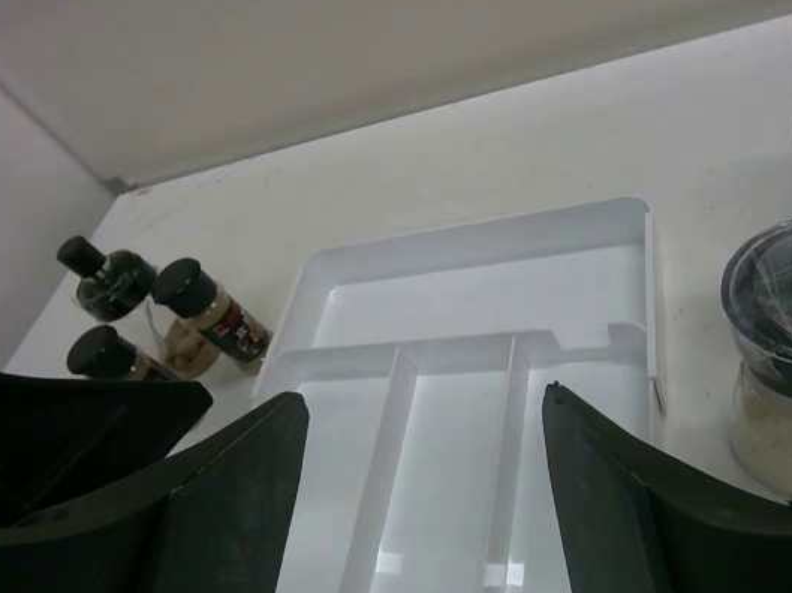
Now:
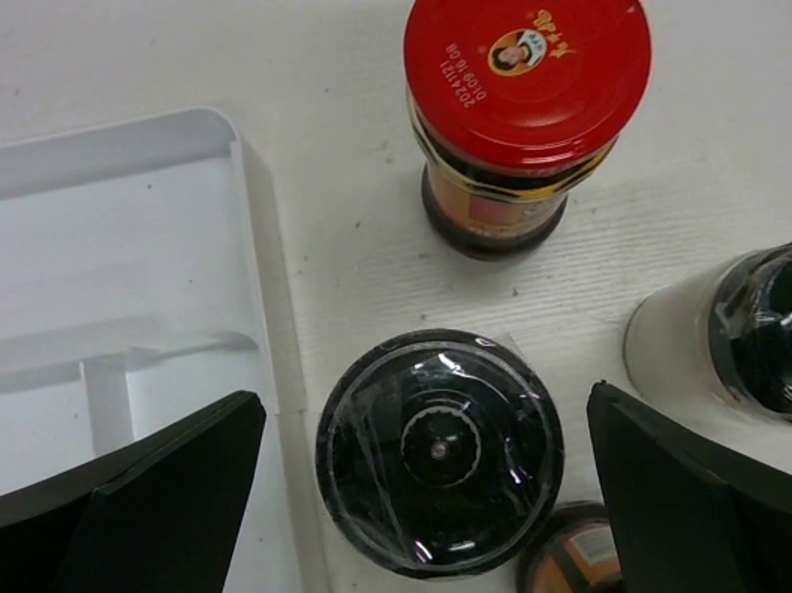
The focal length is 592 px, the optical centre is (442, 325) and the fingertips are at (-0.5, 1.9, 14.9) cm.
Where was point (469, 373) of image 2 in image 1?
out of view
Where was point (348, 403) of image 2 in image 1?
[750, 252]
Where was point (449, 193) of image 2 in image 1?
out of view
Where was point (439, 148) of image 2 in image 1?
out of view
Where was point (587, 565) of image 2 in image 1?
out of view
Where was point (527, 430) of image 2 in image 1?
out of view
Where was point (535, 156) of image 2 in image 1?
out of view
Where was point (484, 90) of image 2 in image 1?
out of view
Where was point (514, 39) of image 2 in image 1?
out of view
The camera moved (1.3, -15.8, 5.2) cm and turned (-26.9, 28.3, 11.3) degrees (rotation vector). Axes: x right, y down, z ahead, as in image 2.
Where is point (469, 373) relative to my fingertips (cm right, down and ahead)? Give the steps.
In image 1: out of view, so can't triangulate
Depth ≈ 14.7 cm
Right of the camera = (x - centre x) * depth / focal length = (469 - 442) * 14.7 / 592 = 0.7 cm
Down from the camera = (y - centre y) * depth / focal length = (373 - 325) * 14.7 / 592 = 1.2 cm
Offset = (right, down, depth) - fingertips = (0.7, 1.2, 14.7) - (-0.5, 1.9, 14.9) = (1.2, -0.7, -0.2) cm
Would the fingertips close on that exact spot? yes
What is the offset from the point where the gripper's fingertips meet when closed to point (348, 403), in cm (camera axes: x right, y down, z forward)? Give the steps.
In image 1: (750, 252)
Lens distortion: small
Corrected for the turn = (750, 252) rotated by (26.9, -28.3, -11.3) degrees = (406, -85)
Parallax in y = -85 - 403 = -488 px
Pixels from centre = -85 - 325 = -410 px
Depth = (focal length * move down - pixels from centre * move ahead) / parallax = (592 * (-15.8) - (-410) * 5.2) / (-488) = (-9353.6 - (-2132)) / (-488) = -7221.6 / (-488) = 14.8 cm
Right of the camera = (x - centre x) * depth / focal length = (348 - 442) * 14.8 / 592 = -2.4 cm
Down from the camera = (y - centre y) * depth / focal length = (403 - 325) * 14.8 / 592 = 2.0 cm
Offset = (right, down, depth) - fingertips = (-2.4, 2.0, 14.8) - (-0.5, 1.9, 14.9) = (-1.9, 0.1, -0.1) cm
Would the fingertips close on that exact spot? yes
